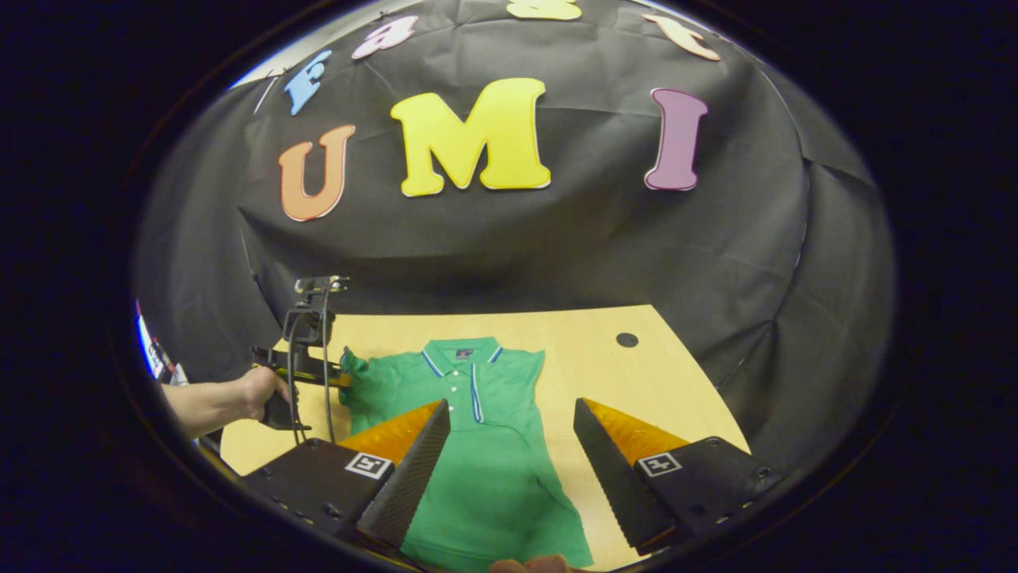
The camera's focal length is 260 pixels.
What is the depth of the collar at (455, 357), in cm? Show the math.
Real size ≈ 15.1 cm
Endpoints: (424, 359), (499, 355)
Size in the image = √((499 − 424)² + (359 − 355)²) = 75 px
Depth = focal length × real size / size in the image = 260 × 15.1 / 75 = 52.3 cm
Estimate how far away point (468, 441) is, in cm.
34.3
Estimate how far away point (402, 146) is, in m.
0.45
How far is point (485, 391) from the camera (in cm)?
42.9
